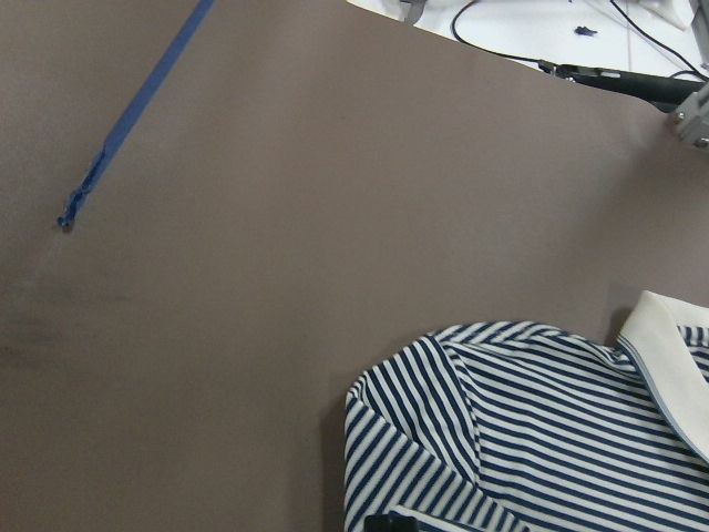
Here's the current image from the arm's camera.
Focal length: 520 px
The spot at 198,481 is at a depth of twenty-three centimetres.
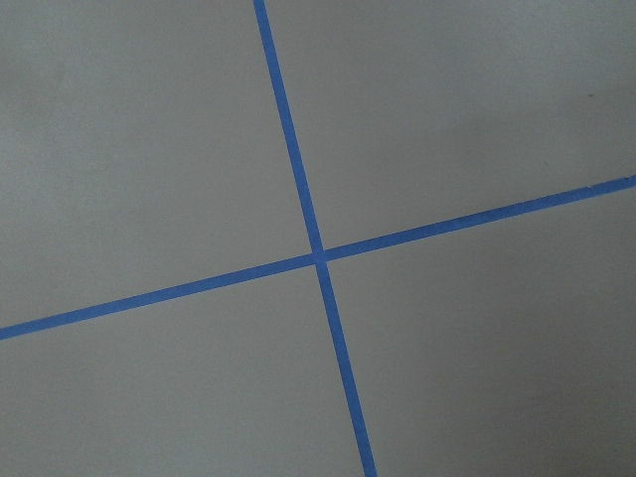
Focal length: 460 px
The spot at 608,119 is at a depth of thirty-nine centimetres.
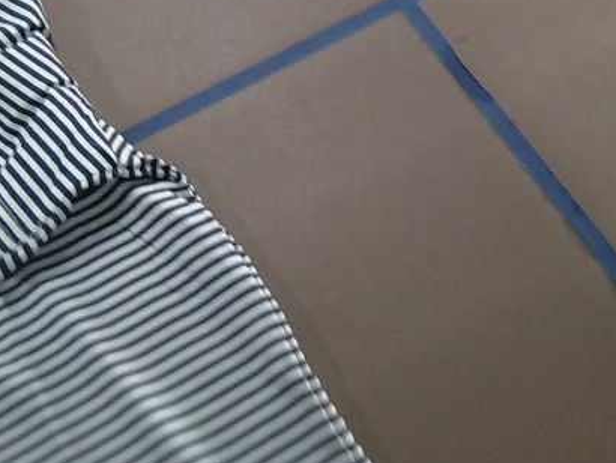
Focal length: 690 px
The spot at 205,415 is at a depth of twenty-nine centimetres.
